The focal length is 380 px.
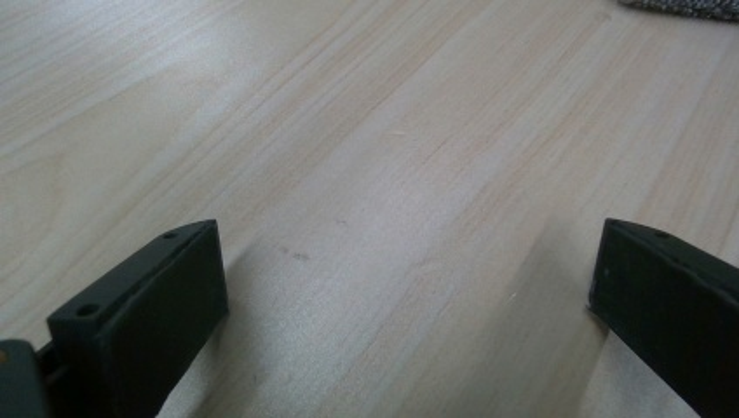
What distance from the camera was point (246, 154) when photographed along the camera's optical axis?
0.390 feet

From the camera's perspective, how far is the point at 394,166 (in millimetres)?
118

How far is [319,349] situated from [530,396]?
0.052 m

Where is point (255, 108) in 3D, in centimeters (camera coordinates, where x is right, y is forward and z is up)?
(-3.9, 12.7, 3.4)

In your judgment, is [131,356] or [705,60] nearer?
[131,356]

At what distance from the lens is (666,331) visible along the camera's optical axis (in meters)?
0.063

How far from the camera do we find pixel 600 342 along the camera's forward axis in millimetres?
95

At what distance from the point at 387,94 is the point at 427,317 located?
0.076 metres

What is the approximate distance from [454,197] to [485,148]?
0.021 metres

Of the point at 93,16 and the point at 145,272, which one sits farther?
the point at 93,16

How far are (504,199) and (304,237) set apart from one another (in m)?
0.060

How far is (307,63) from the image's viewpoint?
137 mm

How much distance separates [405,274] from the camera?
0.102 m

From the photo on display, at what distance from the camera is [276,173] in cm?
11.6

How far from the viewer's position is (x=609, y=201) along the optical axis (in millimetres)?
113

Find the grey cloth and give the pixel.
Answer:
(687, 6)

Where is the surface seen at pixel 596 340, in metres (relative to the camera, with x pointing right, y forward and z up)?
(0.058, 0.095, -0.033)
